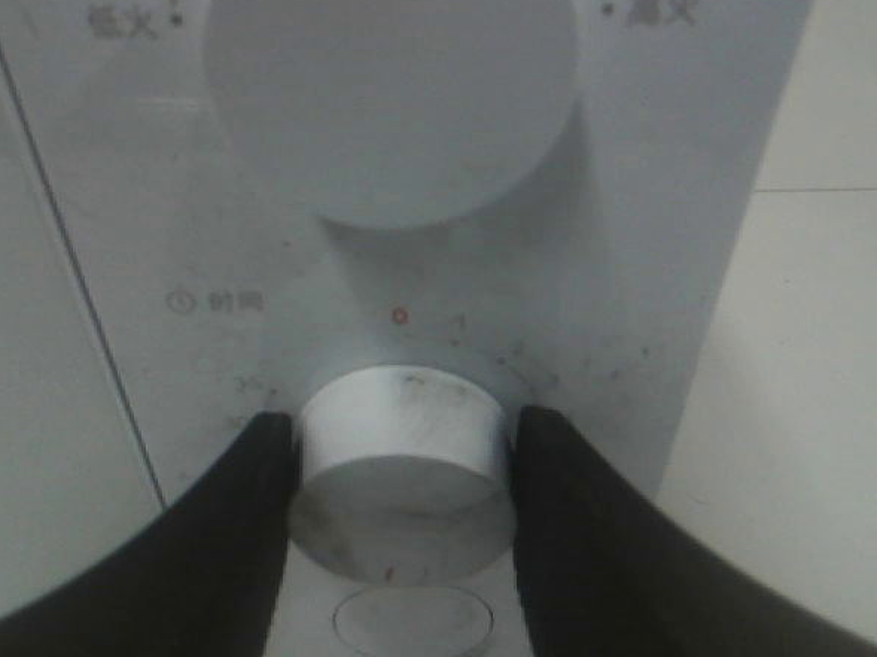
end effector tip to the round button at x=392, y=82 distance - 7 cm
